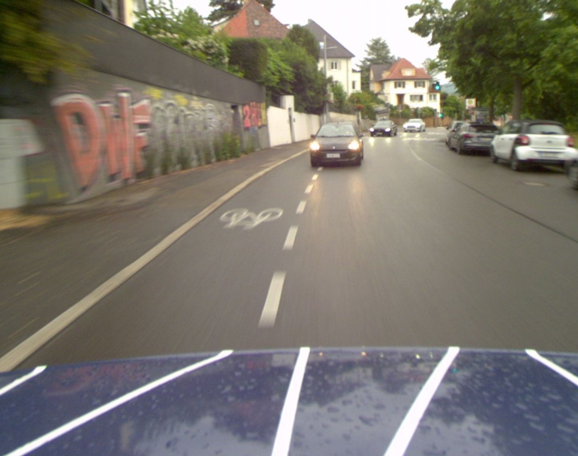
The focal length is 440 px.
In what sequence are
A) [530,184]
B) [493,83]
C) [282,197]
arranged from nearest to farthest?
[282,197], [530,184], [493,83]

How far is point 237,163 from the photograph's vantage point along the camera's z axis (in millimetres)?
16454

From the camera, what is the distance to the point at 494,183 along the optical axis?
10.6m

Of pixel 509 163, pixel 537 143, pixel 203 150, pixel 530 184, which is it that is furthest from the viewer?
pixel 509 163

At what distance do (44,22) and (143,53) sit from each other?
354cm

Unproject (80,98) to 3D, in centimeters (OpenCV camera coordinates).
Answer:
(-391, -242, 808)

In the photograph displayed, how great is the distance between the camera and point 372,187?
1030 centimetres

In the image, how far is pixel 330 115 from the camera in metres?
38.8

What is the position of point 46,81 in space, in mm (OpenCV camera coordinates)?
(-4058, -2430, 7158)

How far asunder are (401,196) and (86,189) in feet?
20.0

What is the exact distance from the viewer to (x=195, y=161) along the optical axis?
1371 centimetres

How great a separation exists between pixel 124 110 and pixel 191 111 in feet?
13.5

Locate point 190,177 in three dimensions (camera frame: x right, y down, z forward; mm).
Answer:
(-2678, -1411, 12197)

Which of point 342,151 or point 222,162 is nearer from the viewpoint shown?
point 342,151

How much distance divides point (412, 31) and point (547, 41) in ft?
21.3

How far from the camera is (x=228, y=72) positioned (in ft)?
61.2

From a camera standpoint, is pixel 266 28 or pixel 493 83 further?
pixel 266 28

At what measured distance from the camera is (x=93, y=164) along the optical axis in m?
8.53

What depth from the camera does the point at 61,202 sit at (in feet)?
25.3

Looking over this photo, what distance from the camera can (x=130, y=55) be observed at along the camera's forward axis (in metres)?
9.73

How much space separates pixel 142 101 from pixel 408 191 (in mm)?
6684

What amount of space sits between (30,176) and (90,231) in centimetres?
174

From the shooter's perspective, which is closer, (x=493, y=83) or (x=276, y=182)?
(x=276, y=182)
